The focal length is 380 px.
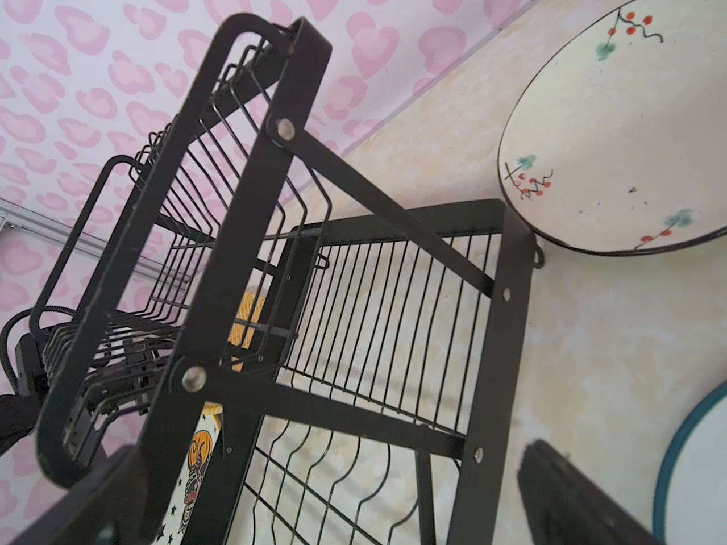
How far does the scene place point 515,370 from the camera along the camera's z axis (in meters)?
0.273

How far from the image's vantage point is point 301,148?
156 mm

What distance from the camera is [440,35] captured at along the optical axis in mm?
470

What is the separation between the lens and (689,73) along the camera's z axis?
0.923 feet

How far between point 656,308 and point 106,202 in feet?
2.785

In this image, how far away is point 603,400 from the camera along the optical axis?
0.258 meters

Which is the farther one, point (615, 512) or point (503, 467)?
point (503, 467)

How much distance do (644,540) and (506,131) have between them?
0.337 m

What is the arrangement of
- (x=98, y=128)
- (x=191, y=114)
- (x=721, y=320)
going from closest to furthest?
(x=191, y=114), (x=721, y=320), (x=98, y=128)

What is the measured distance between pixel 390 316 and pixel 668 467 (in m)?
0.230

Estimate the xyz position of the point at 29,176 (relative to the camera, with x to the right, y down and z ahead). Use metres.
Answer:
(-0.630, -0.169, 0.650)

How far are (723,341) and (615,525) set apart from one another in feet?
0.732

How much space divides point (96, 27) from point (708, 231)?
25.15 inches

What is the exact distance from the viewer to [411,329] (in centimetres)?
37.7

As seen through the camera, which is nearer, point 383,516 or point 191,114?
point 191,114

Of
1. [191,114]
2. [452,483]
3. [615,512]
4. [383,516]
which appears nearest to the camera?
[615,512]

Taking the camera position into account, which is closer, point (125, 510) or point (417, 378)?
point (125, 510)

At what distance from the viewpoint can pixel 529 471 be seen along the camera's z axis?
0.090m

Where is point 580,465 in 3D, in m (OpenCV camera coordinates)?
(0.132, 0.110, 0.256)

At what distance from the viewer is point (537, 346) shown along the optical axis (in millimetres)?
296

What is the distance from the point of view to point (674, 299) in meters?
0.251

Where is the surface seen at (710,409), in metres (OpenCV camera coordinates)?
(0.168, 0.062, 0.208)

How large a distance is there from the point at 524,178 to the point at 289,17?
1.089 ft
